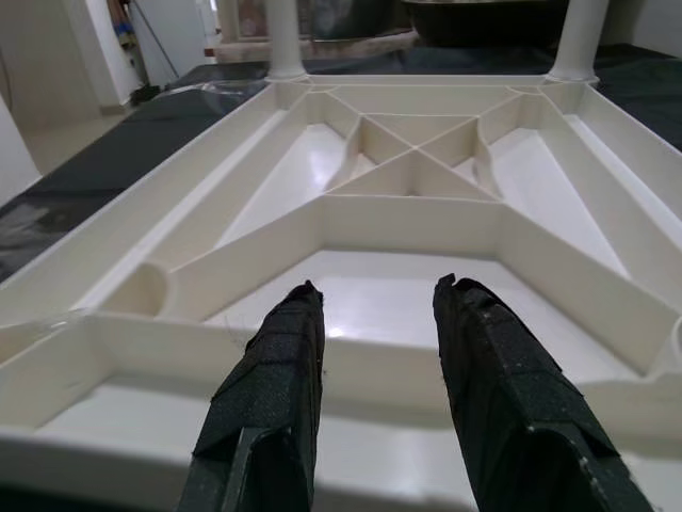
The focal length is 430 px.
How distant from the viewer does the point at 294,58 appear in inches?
19.12

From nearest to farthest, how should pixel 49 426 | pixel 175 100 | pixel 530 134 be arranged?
pixel 49 426 < pixel 530 134 < pixel 175 100

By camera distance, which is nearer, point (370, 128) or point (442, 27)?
point (370, 128)

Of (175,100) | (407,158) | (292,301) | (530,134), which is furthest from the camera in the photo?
(175,100)

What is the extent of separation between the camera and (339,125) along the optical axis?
40.1 cm

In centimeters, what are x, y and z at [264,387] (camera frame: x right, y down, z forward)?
(-1.1, 2.1, 6.5)

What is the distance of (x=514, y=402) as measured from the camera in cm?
6.1

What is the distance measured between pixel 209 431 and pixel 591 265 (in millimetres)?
163

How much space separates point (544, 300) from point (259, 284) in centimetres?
13.0

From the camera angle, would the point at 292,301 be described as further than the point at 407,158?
No

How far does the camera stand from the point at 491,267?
0.215m

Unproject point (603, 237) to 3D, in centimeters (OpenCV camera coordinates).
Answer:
(14.3, -0.6, 23.3)

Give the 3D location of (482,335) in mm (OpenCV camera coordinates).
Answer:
(25, 15, 75)

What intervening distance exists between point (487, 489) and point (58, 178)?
1.357 ft

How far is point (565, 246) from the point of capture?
0.182m

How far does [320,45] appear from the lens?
98.7cm

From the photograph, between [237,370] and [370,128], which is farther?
[370,128]

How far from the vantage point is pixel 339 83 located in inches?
18.44

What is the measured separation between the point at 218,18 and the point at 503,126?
84.8 centimetres

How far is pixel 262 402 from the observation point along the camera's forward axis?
0.063 metres

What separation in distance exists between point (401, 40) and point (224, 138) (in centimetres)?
80.4

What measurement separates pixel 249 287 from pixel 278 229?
31 mm

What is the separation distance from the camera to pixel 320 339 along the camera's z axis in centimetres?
9.3
